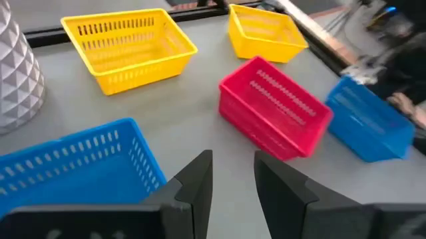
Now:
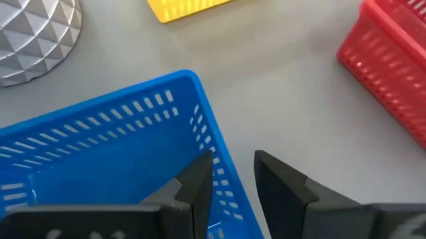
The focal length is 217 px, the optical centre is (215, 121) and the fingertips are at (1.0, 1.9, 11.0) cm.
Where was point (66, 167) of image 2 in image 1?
[32, 194]
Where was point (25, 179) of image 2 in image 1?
out of view
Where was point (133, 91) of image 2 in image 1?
[90, 131]
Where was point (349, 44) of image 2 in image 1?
[223, 106]
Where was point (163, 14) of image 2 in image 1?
[108, 90]
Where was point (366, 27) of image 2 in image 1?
[227, 97]
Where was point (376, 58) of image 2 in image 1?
[238, 113]
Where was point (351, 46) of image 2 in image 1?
[224, 107]
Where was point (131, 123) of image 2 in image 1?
[87, 155]
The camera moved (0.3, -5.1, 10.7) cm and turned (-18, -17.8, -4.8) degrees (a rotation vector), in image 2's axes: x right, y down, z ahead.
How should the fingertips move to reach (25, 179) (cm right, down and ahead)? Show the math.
Same point in image 1: out of view, so can't triangulate
Depth ~ 16.6 cm
Right of the camera ~ -14.7 cm
Down from the camera ~ 4.5 cm
From the fingertips = (right, down, depth) - fingertips = (-14.7, 4.5, 16.6) - (1.0, 1.9, 11.0) = (-15.7, 2.6, 5.6) cm
Would closing now pinch that exact spot? no
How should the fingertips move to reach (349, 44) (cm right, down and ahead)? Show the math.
Same point in image 1: (223, 106)
Lens distortion: small
With the camera's turn undone = (223, 106) rotated by (18, 17.8, 4.8) degrees = (302, 33)
Disparity in x = 302 - 349 = -47 px
Pixels from centre = 302 - 215 = 87 px
Depth = (focal length * move right - pixels from centre * move ahead) / disparity = (217 * 0.3 - 87 * 10.7) / (-47) = (65.1 - 930.9) / (-47) = -865.8 / (-47) = 18.4 cm
Right of the camera ~ 11.6 cm
Down from the camera ~ -6.6 cm
From the fingertips = (right, down, depth) - fingertips = (11.6, -6.6, 18.4) - (1.0, 1.9, 11.0) = (10.6, -8.5, 7.4) cm
Would closing now pinch that exact spot? no
